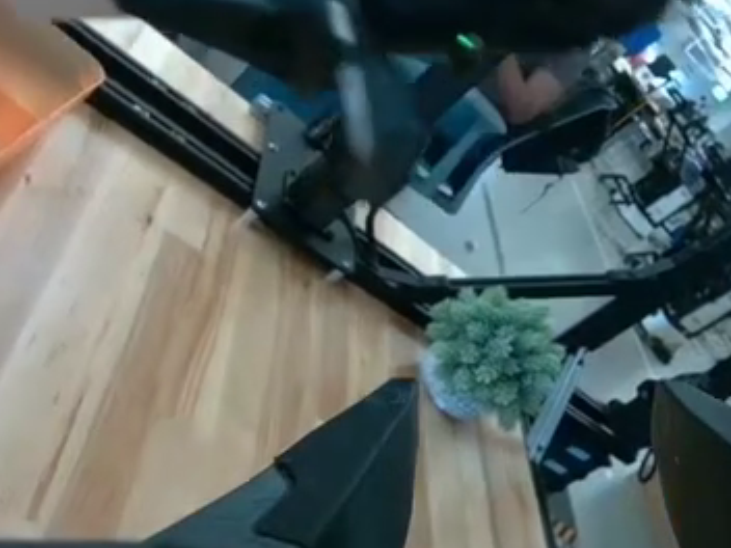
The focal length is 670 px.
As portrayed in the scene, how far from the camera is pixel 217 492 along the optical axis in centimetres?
46.6

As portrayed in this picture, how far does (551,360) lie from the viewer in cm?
65.7

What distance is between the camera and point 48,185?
20.96 inches

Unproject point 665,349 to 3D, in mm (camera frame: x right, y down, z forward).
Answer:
(2714, 686, 5725)

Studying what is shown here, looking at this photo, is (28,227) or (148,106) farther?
(148,106)

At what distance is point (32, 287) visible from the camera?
469 millimetres

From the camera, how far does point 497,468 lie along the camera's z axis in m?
0.73

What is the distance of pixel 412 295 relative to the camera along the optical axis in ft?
2.52

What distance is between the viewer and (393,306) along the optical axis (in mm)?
772

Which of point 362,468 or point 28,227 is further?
point 28,227

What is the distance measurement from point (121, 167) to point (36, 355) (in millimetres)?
210

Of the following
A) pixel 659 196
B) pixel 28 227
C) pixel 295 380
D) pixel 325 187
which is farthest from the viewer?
pixel 659 196

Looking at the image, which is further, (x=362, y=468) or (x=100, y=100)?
(x=100, y=100)

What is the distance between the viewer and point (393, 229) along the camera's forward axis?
880mm

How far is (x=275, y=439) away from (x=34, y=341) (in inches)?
6.95

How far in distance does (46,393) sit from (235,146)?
13.55 inches

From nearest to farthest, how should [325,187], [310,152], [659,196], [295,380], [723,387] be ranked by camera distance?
[295,380], [325,187], [310,152], [723,387], [659,196]

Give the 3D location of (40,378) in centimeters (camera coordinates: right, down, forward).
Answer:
(-18.8, 6.2, 43.2)

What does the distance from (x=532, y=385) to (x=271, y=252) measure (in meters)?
0.29

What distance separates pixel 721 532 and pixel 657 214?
4521 millimetres

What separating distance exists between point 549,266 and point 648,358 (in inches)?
84.78

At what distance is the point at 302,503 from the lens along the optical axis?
0.07 metres

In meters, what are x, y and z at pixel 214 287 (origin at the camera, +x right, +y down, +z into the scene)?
(-0.121, 0.012, 0.588)
